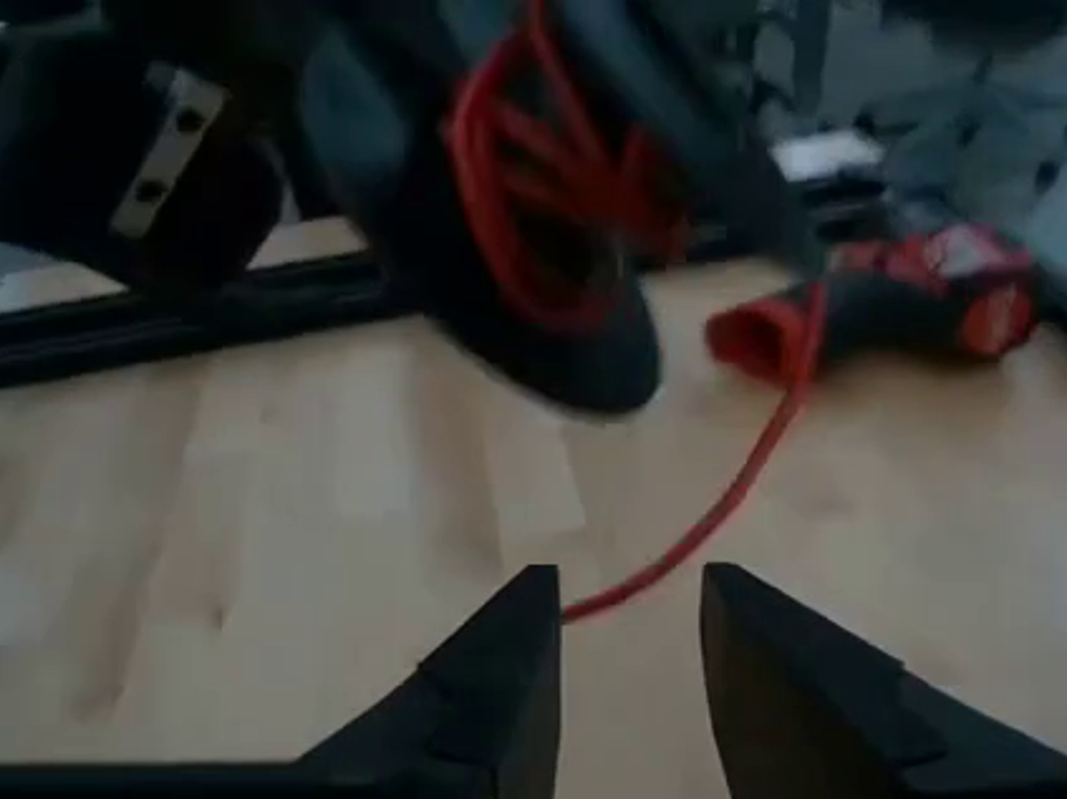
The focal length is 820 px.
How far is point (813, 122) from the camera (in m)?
2.579
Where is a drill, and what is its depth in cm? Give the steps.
Location: (929, 291)
Endpoints: (712, 319), (1031, 285)
Apparent size = √((1031 - 712)² + (319 - 285)²) = 321 px
Real size ≈ 16.7 cm
Depth = focal length · real size / apparent size = 820 · 16.7 / 321 = 42.7 cm
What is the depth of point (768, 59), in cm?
280.1
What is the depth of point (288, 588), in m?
0.384
